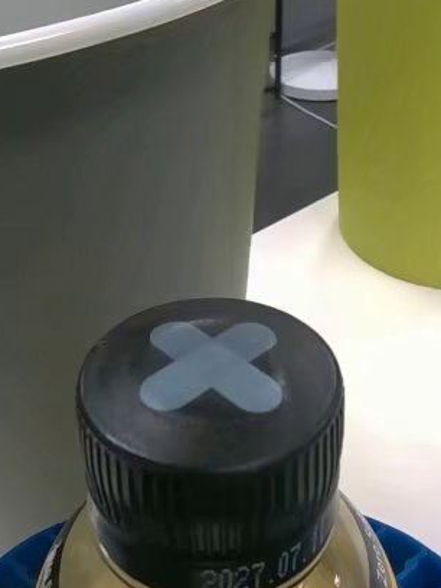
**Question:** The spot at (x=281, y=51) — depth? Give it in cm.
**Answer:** 271

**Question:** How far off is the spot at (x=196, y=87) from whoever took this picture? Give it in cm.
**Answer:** 13

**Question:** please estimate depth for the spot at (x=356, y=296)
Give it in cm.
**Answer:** 39

